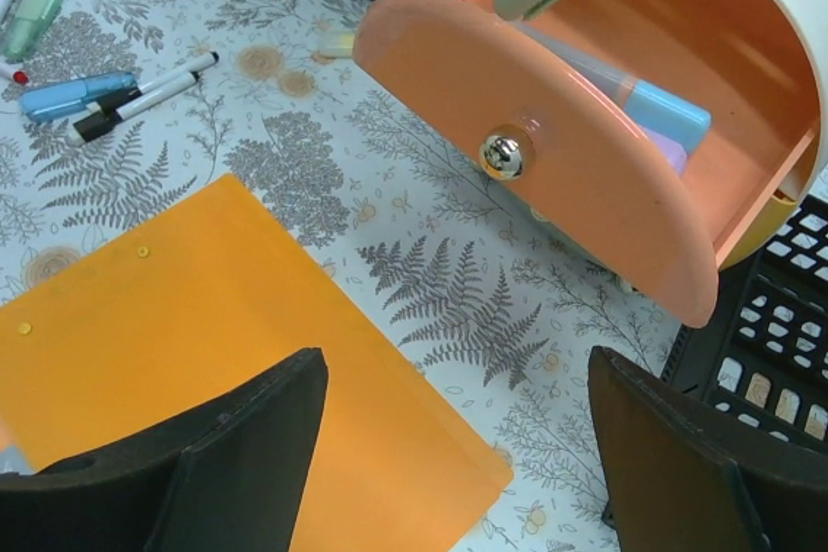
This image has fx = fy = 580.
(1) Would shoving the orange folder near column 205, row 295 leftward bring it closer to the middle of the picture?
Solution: no
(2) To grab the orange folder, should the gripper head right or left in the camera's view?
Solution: left
